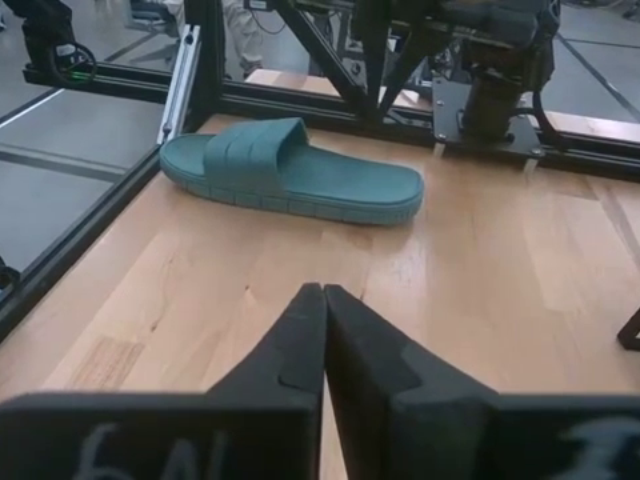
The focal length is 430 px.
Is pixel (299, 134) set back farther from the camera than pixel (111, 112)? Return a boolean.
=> false
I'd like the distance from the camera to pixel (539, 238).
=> ~43.3 centimetres
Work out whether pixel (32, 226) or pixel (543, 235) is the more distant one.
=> pixel (32, 226)
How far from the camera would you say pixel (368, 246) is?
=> ~39.7 centimetres
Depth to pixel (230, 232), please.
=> ~39.1 centimetres
